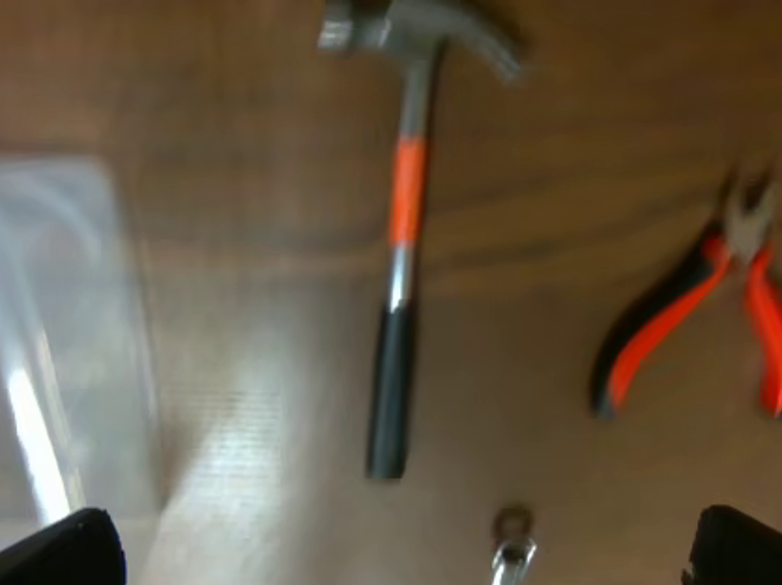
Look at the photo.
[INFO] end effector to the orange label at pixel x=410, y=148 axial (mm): 139
